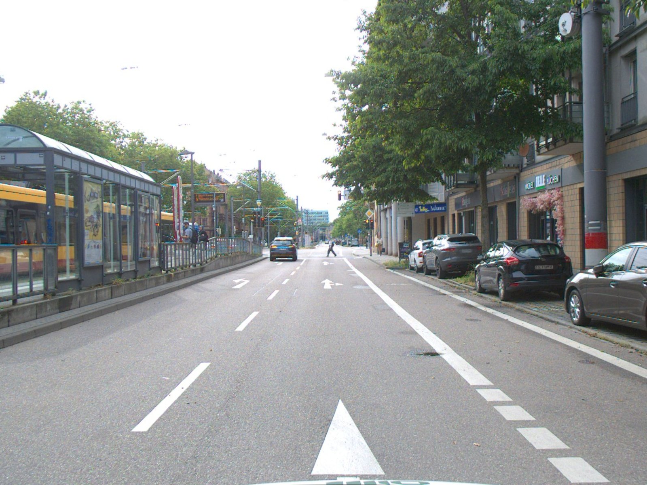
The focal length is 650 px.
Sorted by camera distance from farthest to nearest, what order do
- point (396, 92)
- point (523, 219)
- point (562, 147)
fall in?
point (523, 219) → point (562, 147) → point (396, 92)

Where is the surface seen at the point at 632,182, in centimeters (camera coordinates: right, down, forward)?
(959, -177, 1999)

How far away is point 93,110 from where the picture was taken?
78.6m

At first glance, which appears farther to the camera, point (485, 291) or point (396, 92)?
point (396, 92)

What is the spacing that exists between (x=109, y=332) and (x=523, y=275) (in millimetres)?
9659

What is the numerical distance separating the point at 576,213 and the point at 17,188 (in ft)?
66.1

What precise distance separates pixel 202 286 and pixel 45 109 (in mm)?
58981

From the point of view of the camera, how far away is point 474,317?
497 inches

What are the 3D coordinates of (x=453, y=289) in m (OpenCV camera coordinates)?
(4.07, 1.39, 20.30)

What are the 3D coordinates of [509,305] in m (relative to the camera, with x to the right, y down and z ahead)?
(4.35, 1.40, 15.14)

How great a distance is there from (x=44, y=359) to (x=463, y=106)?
55.2 ft

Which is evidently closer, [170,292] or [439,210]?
[170,292]

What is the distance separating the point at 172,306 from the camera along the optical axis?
14762 millimetres

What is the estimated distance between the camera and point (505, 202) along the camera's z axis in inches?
1297

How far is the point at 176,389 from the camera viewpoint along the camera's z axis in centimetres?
656

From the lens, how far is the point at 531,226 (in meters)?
29.4

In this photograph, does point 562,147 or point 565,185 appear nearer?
point 562,147

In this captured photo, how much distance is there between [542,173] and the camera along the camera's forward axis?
2727 centimetres

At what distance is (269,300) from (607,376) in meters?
10.2

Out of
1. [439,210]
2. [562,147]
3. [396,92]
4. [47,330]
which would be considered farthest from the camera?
[439,210]

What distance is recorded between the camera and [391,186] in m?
33.5

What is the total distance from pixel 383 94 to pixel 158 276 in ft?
29.0

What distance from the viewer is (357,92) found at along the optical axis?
20731 mm
